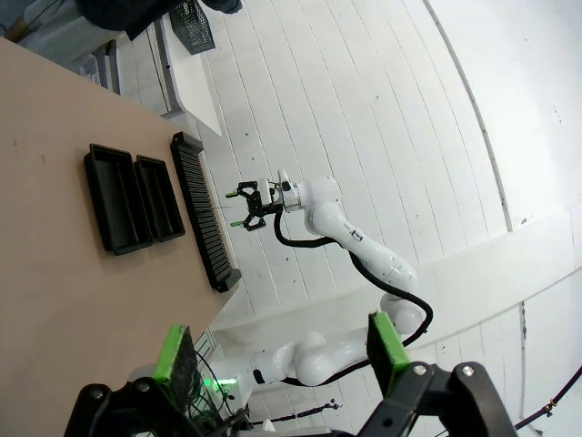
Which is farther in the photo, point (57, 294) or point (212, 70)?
point (212, 70)

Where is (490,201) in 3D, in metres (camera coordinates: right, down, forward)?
(1.397, -0.142, 1.986)

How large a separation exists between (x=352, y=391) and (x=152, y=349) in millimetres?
2002

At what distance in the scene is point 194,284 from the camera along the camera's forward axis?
789 millimetres

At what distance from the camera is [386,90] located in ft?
6.576

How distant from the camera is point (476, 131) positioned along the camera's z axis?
197.3 centimetres

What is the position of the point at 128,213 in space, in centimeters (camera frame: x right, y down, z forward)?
(-30.5, -1.7, 57.5)

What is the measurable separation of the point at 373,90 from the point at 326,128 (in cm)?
42.3

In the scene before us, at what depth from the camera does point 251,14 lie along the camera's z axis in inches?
79.50

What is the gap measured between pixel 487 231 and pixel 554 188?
2.316 feet

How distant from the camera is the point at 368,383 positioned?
82.87 inches

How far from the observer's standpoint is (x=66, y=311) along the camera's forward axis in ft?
1.142

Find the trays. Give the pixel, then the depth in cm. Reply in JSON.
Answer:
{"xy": [116, 195], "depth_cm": 54.9}

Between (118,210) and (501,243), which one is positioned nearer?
(118,210)

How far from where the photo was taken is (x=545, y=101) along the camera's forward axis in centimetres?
188.1

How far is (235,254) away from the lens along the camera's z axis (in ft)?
6.968

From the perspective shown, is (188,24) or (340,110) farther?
(340,110)

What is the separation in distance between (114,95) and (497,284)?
2.354 m
